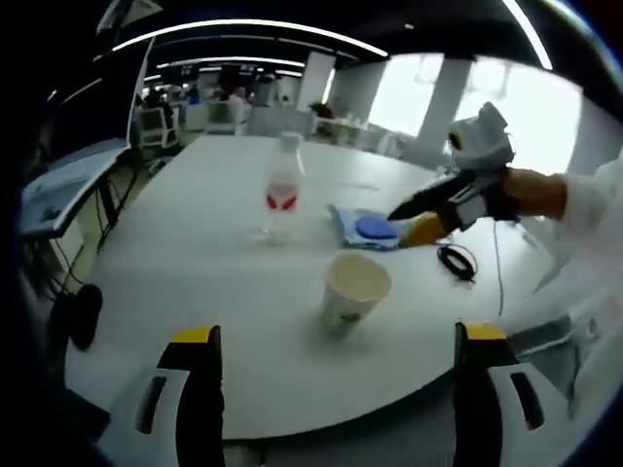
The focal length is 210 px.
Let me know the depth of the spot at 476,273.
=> 0.424m
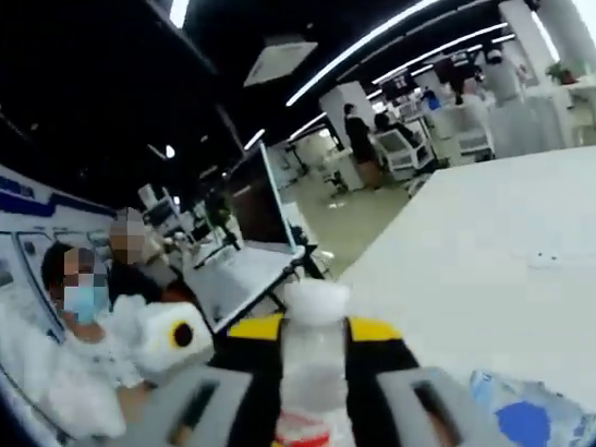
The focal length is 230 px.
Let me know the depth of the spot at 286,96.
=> 4.769m
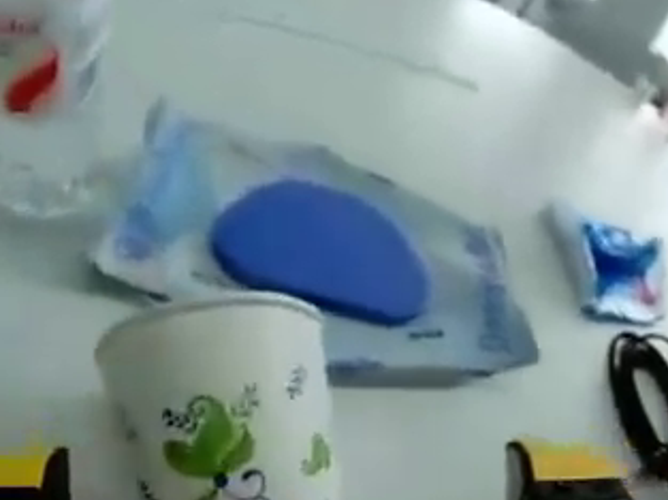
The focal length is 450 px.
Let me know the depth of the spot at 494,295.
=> 0.234m
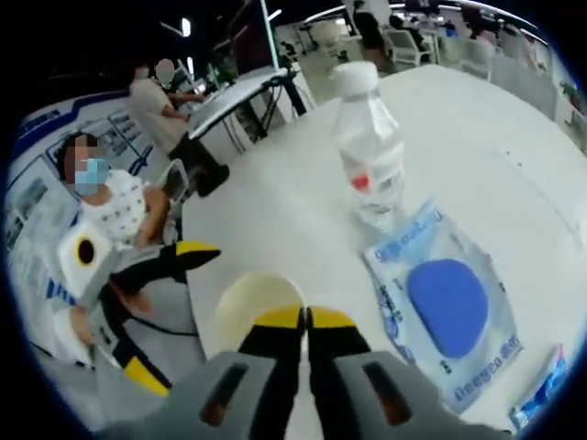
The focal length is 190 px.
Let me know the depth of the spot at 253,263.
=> 0.258m
